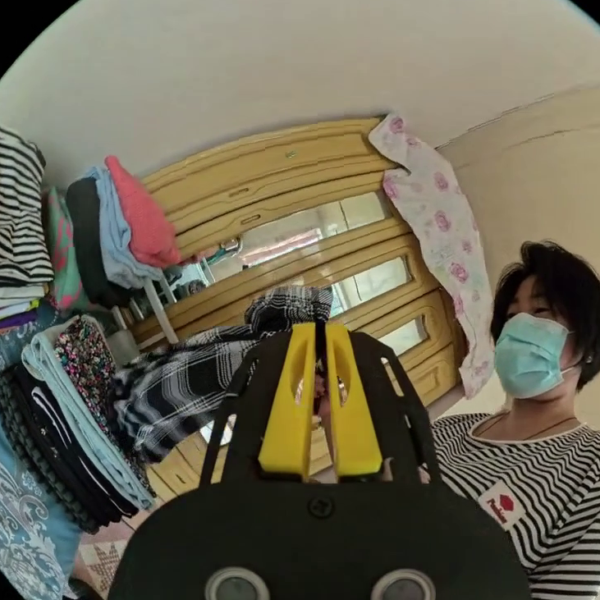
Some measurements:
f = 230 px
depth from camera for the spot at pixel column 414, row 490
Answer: 41 mm
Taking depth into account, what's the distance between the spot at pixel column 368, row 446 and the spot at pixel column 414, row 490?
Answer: 21 mm
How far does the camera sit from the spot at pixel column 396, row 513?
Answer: 36 mm
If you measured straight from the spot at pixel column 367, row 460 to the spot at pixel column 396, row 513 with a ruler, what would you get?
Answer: 20 mm
